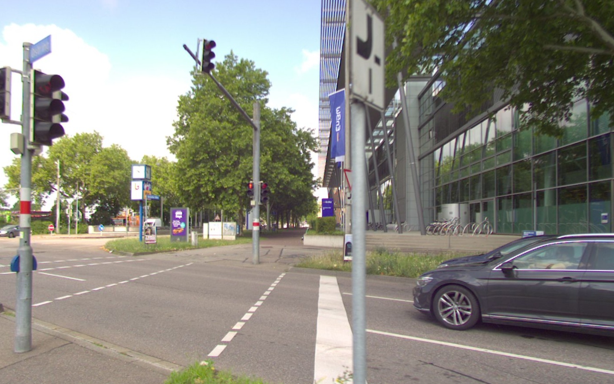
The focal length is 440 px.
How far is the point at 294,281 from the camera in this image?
41.8 ft

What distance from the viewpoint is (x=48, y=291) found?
10.2 meters

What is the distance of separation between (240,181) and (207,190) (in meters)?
3.17

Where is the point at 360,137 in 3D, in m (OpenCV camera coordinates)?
(3.51, -3.47, 29.56)

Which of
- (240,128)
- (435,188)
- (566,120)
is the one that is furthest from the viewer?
(435,188)

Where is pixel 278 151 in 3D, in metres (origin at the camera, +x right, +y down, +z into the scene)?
(-2.56, -3.45, 38.90)

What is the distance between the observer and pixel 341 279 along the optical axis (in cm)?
1356

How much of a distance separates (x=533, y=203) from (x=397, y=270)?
65.4 m

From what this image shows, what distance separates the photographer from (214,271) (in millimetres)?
15532

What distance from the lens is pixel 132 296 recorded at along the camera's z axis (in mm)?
9658

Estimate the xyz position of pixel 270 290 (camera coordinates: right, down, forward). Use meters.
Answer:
(-0.92, 2.41, 10.89)

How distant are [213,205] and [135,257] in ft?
72.6

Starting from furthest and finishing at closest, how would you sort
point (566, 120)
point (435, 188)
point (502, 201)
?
point (435, 188) > point (502, 201) > point (566, 120)

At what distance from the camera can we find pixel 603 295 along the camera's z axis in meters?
5.48

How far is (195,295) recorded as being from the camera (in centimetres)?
995

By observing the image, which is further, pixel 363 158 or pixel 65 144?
pixel 65 144

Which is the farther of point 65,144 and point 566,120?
point 65,144

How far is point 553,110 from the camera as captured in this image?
554 inches

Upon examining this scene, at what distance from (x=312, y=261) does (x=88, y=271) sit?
28.7 feet

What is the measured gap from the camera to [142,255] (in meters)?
21.5

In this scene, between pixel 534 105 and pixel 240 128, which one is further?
pixel 240 128

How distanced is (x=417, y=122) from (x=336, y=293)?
4626 cm

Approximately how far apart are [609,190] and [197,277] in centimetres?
5121
